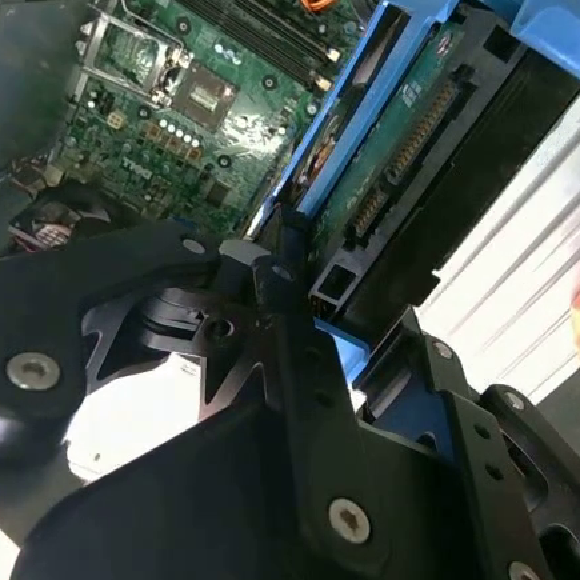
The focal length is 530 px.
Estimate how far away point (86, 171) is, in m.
0.454
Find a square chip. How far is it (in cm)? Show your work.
Location: (206, 96)
Edge pixels: (181, 84), (229, 111)
Size in pixels = √((229 - 181)² + (111 - 84)²) = 55 px
Actual size ≈ 4.2 cm
Depth = focal length × actual size / size in pixels = 530 × 4.2 / 55 = 40.5 cm
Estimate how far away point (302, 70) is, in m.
0.395
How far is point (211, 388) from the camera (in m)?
0.110
